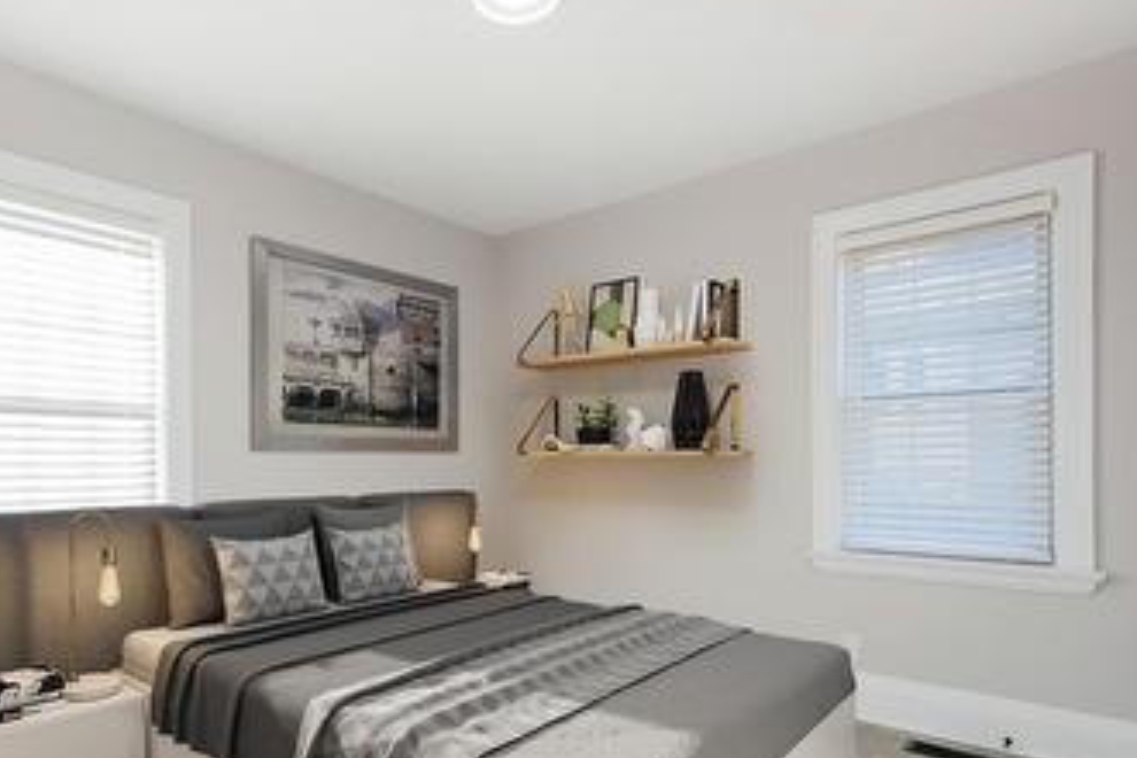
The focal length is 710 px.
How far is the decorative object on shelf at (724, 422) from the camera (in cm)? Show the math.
Opposite edges: (729, 383), (730, 454)
Physical span ≈ 36.5 cm
Apparent span = √((730 − 729)² + (454 − 383)²) = 71 px
Distance = focal length × physical span / apparent span = 710 × 36.5 / 71 = 365.0 cm
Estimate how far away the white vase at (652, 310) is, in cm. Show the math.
Opposite edges: (654, 285), (648, 345)
Physical span ≈ 32.6 cm
Apparent span = √((654 − 648)² + (345 − 285)²) = 60 px
Distance = focal length × physical span / apparent span = 710 × 32.6 / 60 = 385.8 cm
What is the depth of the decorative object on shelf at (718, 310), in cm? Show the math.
Opposite edges: (712, 277), (712, 341)
Physical span ≈ 32.6 cm
Apparent span = 341 − 277 = 64 px
Distance = focal length × physical span / apparent span = 710 × 32.6 / 64 = 361.7 cm
